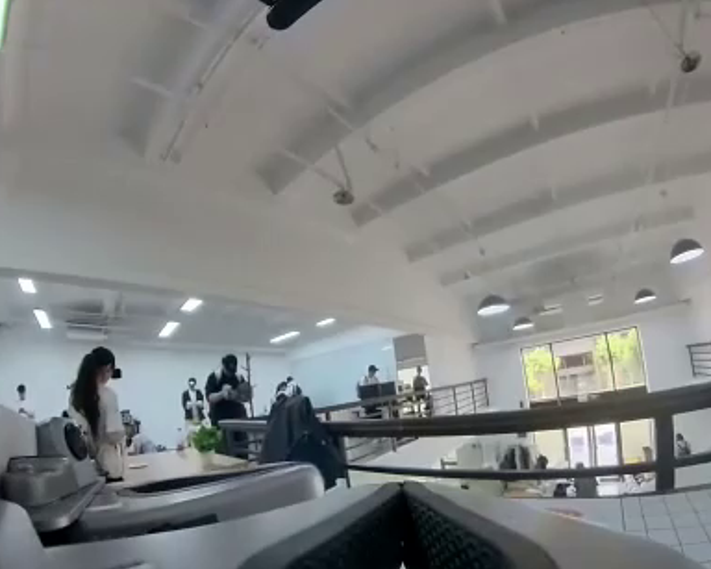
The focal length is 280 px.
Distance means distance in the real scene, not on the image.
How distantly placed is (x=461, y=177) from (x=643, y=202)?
10.678ft

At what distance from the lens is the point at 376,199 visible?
13.463 ft

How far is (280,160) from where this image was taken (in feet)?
10.537

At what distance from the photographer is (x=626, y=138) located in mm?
2469

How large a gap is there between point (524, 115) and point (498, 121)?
0.966ft

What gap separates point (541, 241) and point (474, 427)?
16.464 ft

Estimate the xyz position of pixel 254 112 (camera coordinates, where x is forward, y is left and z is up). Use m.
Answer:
(2.573, 0.991, 1.661)

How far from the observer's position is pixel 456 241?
4715 mm

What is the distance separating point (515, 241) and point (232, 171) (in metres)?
4.599

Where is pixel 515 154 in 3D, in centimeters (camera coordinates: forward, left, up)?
(293.5, -181.4, 162.0)

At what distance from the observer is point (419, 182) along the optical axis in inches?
144.75

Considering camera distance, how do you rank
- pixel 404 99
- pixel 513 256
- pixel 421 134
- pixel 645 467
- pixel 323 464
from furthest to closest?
pixel 513 256
pixel 421 134
pixel 404 99
pixel 323 464
pixel 645 467

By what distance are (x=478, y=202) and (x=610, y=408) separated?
4011 millimetres

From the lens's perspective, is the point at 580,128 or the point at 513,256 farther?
the point at 513,256

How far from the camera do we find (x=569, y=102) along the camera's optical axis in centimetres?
232.0

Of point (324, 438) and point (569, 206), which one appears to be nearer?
point (324, 438)

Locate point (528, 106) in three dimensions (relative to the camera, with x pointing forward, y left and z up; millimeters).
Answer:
(2484, -1725, 1993)

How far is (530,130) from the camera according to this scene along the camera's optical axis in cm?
277.7

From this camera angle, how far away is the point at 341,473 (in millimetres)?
1236

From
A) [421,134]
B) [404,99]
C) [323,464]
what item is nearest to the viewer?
[323,464]

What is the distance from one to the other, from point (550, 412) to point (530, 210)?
4.170m

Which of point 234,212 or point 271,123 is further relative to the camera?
point 234,212

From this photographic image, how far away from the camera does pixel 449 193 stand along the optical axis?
12.822 ft
